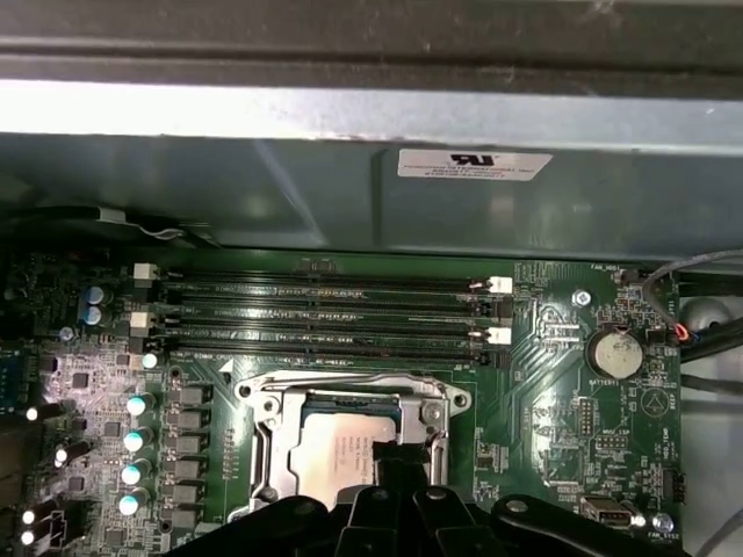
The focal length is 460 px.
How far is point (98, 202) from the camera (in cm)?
15.4
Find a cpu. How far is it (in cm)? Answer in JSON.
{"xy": [331, 446], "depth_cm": 19.1}
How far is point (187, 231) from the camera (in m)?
0.192
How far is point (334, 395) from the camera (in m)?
0.195
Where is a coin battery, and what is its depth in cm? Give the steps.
Pixel: (614, 354)
Opposite edges: (592, 337), (637, 371)
Size in pixels = √((637 − 592)² + (371 − 337)²) = 56 px
Physical size ≈ 2.3 cm
Depth = focal length × physical size / size in pixels = 460 × 2.3 / 56 = 18.9 cm
